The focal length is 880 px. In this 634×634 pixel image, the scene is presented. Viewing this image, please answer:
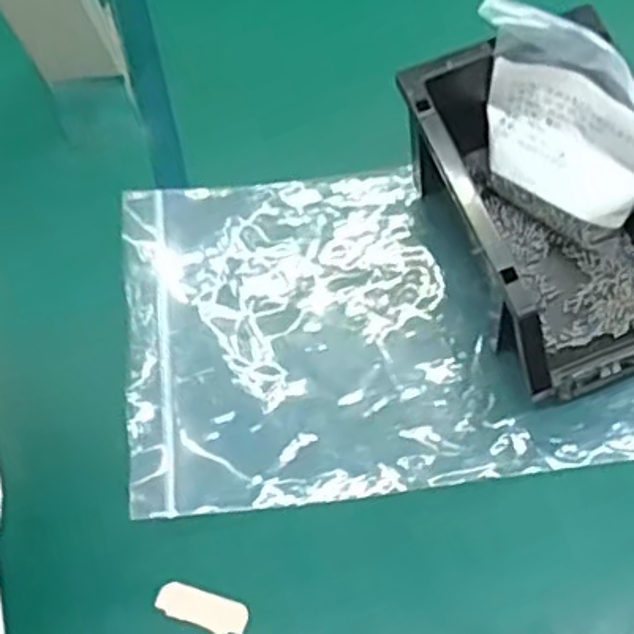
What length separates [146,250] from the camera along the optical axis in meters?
0.46

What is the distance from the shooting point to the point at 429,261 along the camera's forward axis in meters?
0.46

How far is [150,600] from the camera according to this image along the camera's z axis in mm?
396

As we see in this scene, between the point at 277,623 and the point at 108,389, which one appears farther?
the point at 108,389

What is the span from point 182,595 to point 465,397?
161mm

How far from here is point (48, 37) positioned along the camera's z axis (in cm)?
48.0

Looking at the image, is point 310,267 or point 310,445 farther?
point 310,267

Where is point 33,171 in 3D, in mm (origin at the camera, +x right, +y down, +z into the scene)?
(-151, -77, 499)

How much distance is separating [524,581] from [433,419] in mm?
87

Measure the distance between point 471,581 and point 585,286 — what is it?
0.509ft

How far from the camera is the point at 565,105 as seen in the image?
419 mm

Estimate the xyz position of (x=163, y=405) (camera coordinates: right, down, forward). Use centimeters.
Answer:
(-7.2, 4.2, 42.4)

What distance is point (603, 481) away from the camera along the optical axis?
0.39m

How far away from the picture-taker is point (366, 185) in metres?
0.48

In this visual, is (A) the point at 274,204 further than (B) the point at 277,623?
Yes

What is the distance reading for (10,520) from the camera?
41.9cm

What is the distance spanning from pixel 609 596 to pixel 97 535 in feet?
0.76

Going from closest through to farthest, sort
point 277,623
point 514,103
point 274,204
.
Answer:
point 277,623 → point 514,103 → point 274,204

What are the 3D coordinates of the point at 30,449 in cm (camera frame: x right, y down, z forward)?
(-13.7, 6.4, 43.2)

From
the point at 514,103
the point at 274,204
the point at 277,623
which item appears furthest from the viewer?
the point at 274,204

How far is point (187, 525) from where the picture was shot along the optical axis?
1.328 ft

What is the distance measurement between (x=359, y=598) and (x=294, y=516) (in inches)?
1.91

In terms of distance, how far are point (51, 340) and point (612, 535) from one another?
291 mm
